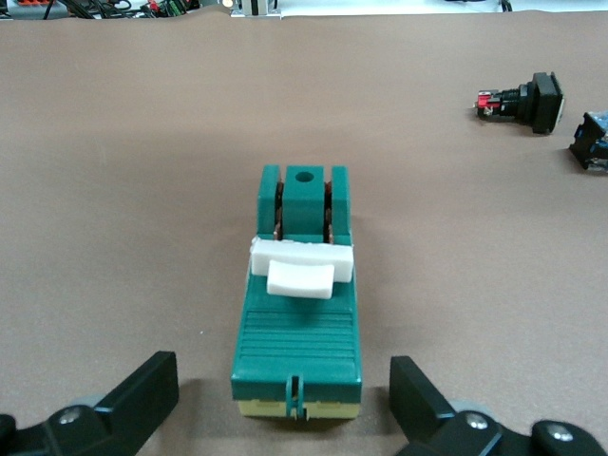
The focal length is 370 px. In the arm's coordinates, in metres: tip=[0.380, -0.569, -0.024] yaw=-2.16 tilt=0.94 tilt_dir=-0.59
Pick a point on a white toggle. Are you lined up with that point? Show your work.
White toggle: at (300, 268)
Going straight down, the gripper lands at: (283, 371)
Gap right in the picture ≈ 0.008 m
Gap up in the picture ≈ 0.009 m
Picture right, in the arm's axes = (cos(yaw), sin(yaw)) = (cos(-2.16), sin(-2.16)) = (-0.556, -0.831)
Picture up, in the arm's axes = (-sin(yaw), cos(yaw)) = (0.831, -0.556)
Move = gap right × picture right + gap up × picture up = 0.008 × (-0.556, -0.831) + 0.009 × (0.831, -0.556) = (0.003, -0.012) m
New position = tip + move = (0.380, -0.569) + (0.003, -0.012) = (0.383, -0.581) m
Distance to move = √(0.003² + (-0.012)²) = 0.012 m
Lined up (within 0.02 m)? 0.012 < 0.02, so yes
